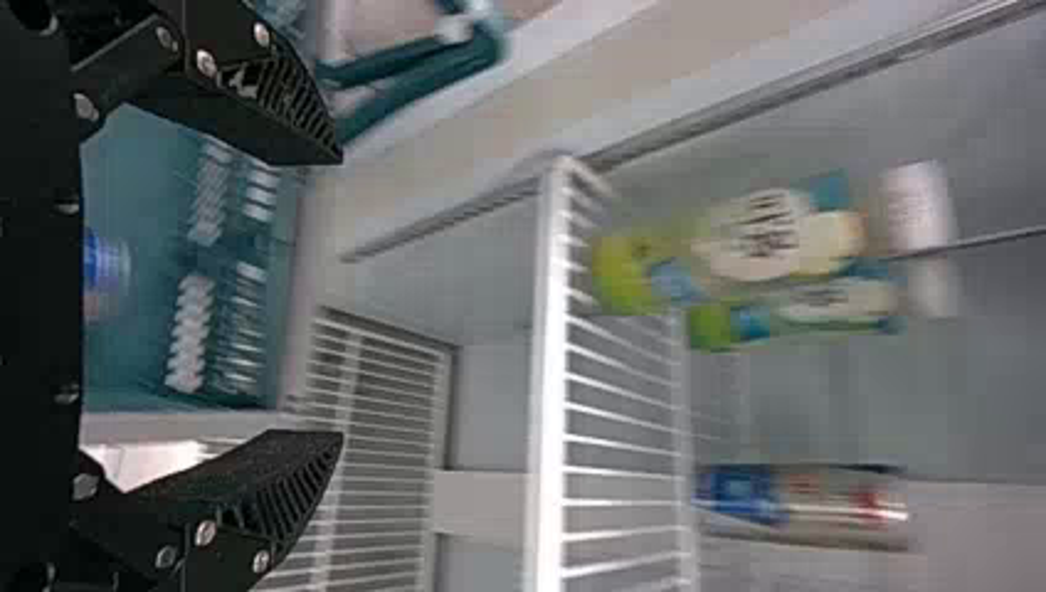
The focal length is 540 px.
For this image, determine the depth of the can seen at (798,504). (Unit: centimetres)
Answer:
around 34.5 cm
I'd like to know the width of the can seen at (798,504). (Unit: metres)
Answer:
around 0.050 m
